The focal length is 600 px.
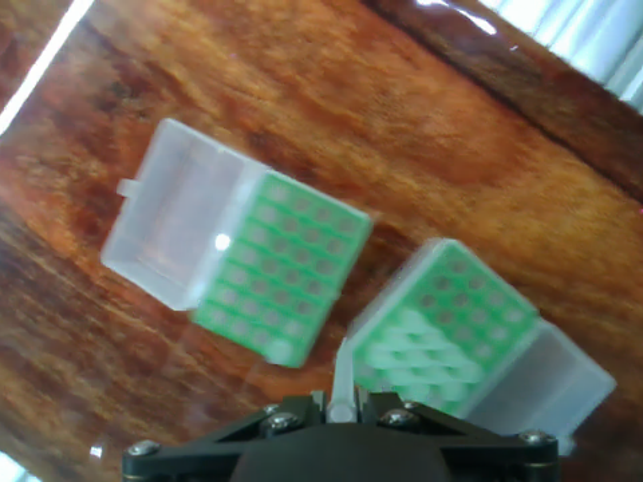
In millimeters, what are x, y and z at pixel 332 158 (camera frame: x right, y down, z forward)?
(11, -76, 556)

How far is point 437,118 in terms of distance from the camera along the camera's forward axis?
547mm

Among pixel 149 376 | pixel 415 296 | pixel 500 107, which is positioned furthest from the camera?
pixel 149 376

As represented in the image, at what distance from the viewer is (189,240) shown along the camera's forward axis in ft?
1.760

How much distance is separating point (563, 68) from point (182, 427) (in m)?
0.483

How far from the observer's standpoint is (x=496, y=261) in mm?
552

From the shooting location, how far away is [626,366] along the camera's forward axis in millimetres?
551

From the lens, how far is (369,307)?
21.77 inches

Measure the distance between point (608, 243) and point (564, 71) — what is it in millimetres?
161

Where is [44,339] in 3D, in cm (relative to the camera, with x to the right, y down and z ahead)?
(-26.0, 9.3, 58.7)

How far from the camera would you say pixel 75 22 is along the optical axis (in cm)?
56.4

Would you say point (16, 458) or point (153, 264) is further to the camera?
point (16, 458)

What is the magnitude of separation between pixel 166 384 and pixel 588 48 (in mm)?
497

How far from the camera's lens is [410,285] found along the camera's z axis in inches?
17.01

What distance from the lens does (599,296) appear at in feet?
1.797

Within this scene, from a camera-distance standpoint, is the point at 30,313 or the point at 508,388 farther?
the point at 30,313

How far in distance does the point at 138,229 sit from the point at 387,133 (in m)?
0.234

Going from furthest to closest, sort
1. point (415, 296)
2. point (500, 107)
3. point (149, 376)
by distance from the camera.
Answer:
point (149, 376) > point (500, 107) > point (415, 296)

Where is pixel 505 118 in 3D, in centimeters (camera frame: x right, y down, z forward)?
(16.7, -11.1, 54.3)

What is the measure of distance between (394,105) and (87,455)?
17.27 inches

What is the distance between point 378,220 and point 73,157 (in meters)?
0.288

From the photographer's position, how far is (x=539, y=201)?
1.789 feet

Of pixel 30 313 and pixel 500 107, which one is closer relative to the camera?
pixel 500 107
